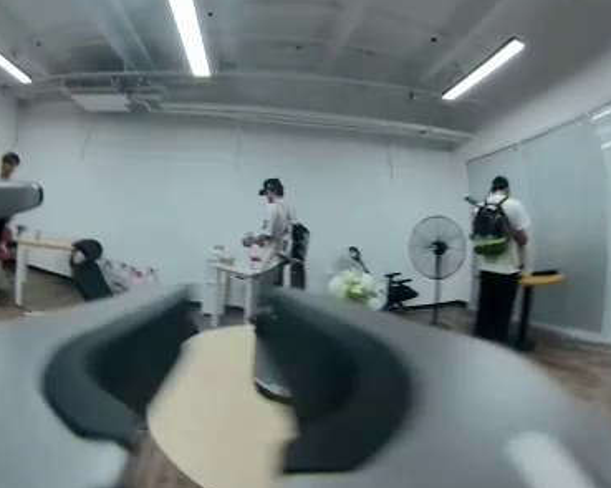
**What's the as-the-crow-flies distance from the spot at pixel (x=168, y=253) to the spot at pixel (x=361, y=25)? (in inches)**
About 162.8 in

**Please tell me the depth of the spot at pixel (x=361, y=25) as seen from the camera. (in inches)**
About 99.4 in

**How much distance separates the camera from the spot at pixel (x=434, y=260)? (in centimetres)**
About 339.3 cm

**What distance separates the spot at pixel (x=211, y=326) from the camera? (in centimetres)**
About 285.6 cm

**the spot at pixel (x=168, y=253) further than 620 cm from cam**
No

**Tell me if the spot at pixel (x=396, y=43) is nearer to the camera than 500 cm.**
Yes

